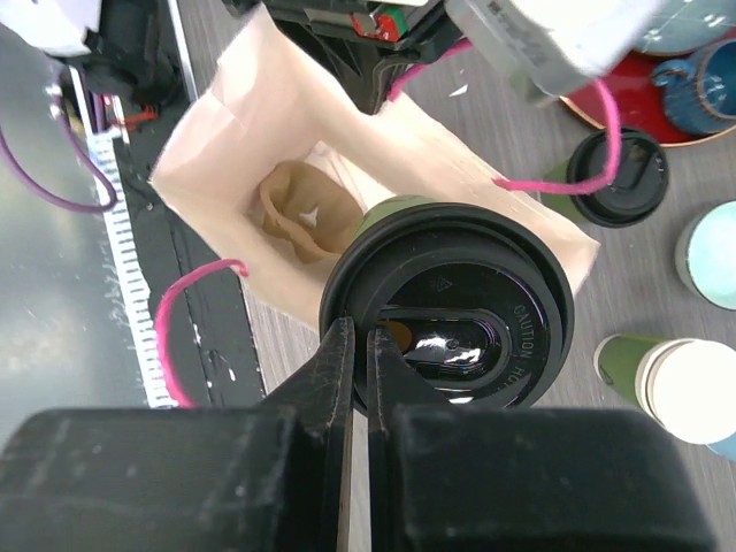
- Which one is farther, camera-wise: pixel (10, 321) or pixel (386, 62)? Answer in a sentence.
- Between pixel (10, 321) and pixel (386, 62), the one lying at greater depth is pixel (10, 321).
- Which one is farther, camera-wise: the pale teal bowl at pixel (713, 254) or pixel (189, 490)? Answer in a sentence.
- Between the pale teal bowl at pixel (713, 254) and pixel (189, 490), the one lying at greater depth is the pale teal bowl at pixel (713, 254).
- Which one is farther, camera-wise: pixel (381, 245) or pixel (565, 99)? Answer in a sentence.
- Between pixel (381, 245) and pixel (565, 99), the one lying at greater depth is pixel (565, 99).
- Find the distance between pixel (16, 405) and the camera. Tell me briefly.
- Measured from the camera, pixel (16, 405) is 49.3 cm away.
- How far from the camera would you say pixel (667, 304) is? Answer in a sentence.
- From where the picture was taken, pixel (667, 304) is about 50.9 cm away.
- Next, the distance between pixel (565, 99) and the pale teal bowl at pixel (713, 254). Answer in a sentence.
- Pixel (565, 99) and the pale teal bowl at pixel (713, 254) are 23.4 cm apart.
